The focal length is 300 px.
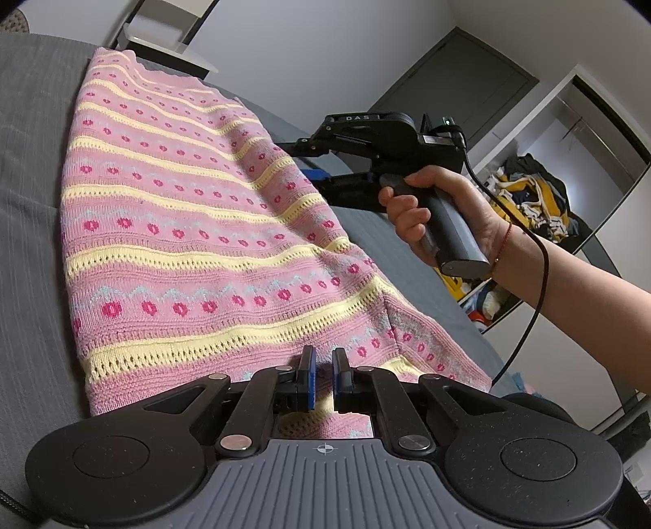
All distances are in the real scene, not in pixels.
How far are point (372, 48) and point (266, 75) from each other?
93.1cm

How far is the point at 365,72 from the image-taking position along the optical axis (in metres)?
2.125

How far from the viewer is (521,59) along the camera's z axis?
1684mm

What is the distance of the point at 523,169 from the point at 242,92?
1978mm

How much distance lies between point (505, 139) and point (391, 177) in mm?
1823

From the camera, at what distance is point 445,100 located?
216.9 centimetres

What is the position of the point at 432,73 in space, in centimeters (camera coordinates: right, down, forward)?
(97.9, -185.5, 219.8)

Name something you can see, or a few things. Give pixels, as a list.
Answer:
- pink knitted sweater [195, 228]
- grey bed [29, 171]

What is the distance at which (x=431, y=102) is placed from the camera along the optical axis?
2238 mm

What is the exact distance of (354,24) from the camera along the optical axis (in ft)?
5.300

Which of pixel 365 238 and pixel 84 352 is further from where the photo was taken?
pixel 365 238

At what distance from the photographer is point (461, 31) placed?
77.96 inches

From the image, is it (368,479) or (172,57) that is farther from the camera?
(172,57)

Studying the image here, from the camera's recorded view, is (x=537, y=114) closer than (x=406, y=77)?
Yes

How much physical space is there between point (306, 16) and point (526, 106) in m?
1.838

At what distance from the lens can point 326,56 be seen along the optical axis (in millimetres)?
1789

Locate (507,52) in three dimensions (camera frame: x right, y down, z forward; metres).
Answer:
(1.612, -1.981, 1.771)

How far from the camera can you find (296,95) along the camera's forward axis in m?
1.984
